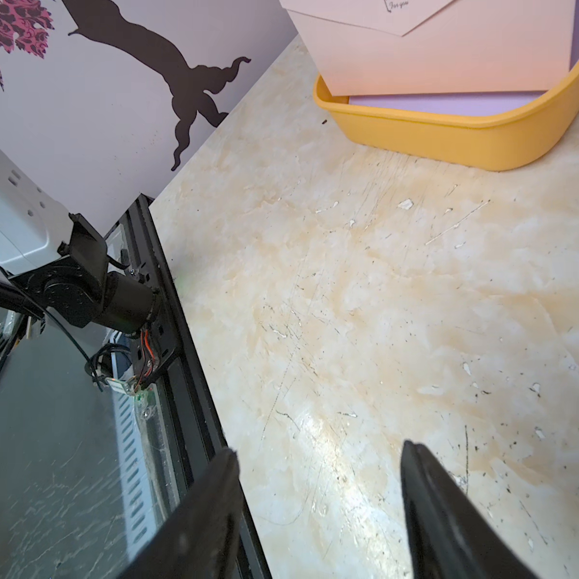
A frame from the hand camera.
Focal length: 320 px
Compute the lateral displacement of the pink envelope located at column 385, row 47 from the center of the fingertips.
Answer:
Right by 5.3 centimeters.
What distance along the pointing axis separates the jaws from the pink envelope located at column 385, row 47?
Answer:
About 27.1 centimeters.
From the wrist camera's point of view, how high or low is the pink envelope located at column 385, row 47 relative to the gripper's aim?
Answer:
Up by 12.9 centimeters.
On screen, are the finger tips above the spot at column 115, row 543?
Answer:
Yes.
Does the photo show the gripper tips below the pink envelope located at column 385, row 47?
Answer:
Yes.
